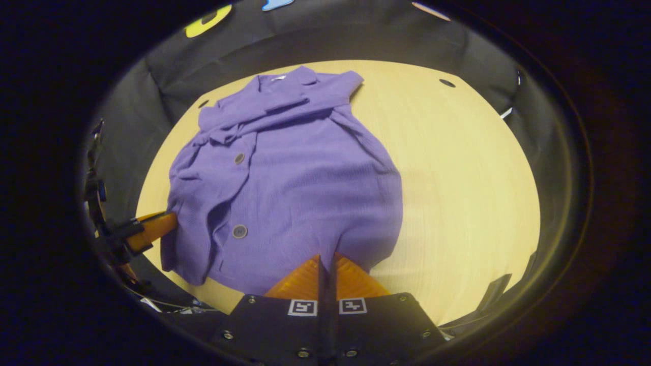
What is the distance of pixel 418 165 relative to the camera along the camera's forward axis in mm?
202

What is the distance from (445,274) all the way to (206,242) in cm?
31.9

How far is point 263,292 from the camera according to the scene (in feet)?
0.44

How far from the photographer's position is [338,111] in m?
0.23

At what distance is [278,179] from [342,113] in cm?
15.1

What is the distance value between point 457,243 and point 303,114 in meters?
0.31

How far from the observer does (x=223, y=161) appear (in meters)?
0.24

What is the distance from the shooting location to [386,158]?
0.629 feet

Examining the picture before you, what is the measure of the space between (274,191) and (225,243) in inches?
4.34

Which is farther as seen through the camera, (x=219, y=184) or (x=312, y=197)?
(x=219, y=184)

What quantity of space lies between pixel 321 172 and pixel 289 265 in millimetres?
133

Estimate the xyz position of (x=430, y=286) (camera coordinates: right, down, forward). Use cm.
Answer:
(12.4, 13.4, 12.9)

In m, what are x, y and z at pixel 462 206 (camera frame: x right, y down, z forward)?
(0.188, 0.030, 0.164)

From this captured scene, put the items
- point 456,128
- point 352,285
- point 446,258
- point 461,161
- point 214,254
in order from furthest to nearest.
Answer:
point 456,128
point 461,161
point 214,254
point 446,258
point 352,285

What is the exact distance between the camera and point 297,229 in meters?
0.18

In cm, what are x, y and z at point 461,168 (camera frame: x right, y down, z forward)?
(21.2, -3.3, 18.8)

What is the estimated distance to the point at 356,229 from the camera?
16.8 centimetres

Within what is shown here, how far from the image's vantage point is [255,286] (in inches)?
5.43

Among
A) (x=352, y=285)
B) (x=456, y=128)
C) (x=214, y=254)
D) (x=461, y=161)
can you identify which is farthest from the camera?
(x=456, y=128)

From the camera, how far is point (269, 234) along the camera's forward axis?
17.9 centimetres

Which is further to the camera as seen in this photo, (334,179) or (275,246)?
(334,179)

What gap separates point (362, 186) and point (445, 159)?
0.15 meters

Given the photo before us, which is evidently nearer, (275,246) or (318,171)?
(275,246)
